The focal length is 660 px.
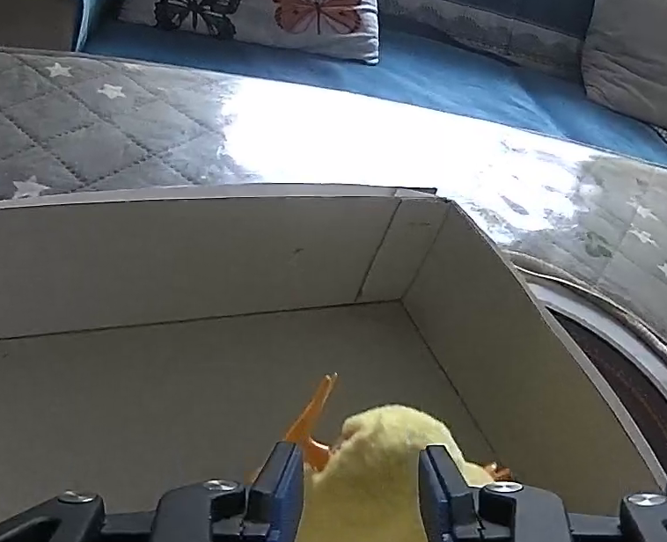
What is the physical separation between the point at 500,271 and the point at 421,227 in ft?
0.150

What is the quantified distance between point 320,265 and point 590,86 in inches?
70.09

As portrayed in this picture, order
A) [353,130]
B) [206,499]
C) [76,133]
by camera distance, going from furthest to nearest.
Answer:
[353,130]
[76,133]
[206,499]

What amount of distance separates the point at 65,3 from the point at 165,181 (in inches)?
32.20

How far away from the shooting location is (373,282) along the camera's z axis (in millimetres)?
317

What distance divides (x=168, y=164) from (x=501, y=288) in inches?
8.51

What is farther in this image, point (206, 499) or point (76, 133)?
point (76, 133)

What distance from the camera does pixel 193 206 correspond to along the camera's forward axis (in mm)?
246

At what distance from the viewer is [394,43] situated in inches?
63.81

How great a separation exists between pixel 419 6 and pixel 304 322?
159.0cm

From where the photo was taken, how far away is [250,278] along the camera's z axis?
28.4cm

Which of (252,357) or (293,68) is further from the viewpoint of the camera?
(293,68)

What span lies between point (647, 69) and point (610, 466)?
192.7 centimetres

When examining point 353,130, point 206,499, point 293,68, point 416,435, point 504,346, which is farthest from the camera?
point 293,68

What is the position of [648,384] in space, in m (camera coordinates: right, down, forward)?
(0.188, 0.066, 0.354)

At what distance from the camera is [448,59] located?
65.10 inches

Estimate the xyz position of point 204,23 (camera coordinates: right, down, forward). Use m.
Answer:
(-0.288, -0.549, 1.359)

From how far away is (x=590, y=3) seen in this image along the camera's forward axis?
1.746 m

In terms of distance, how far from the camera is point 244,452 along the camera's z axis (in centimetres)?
24.4

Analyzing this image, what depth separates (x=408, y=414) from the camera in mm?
208

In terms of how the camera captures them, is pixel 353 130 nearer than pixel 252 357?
No

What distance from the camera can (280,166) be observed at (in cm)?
41.5

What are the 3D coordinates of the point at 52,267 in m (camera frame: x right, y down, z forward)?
(-0.108, -0.002, 0.235)
